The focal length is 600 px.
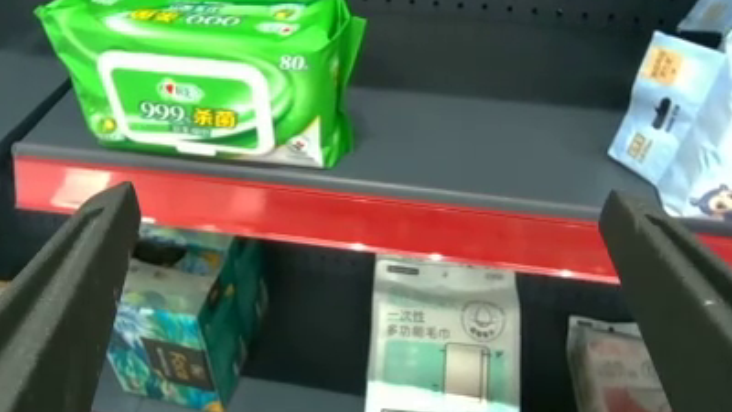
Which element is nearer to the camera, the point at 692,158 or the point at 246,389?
the point at 692,158

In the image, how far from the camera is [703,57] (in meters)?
0.371

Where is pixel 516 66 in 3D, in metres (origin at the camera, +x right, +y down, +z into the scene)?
(0.135, -0.125, 0.561)

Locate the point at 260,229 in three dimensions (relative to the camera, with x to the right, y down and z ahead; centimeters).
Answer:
(-7.7, 1.7, 42.9)

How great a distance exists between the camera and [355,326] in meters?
0.816

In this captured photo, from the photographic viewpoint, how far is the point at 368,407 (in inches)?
26.33

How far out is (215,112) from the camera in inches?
15.50

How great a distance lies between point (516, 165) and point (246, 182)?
0.635 feet

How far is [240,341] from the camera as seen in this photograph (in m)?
0.740

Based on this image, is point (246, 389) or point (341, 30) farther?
point (246, 389)

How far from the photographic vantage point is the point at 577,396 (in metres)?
0.758

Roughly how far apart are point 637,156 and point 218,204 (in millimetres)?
296

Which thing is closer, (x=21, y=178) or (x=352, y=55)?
(x=352, y=55)

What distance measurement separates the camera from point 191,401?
0.708 m

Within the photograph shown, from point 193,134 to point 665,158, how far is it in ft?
1.047

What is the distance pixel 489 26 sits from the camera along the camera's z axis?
625mm

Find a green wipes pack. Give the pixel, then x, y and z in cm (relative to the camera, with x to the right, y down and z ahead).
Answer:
(209,70), at (-9.8, -8.4, 37.3)

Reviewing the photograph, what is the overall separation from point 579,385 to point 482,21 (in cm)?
45.8
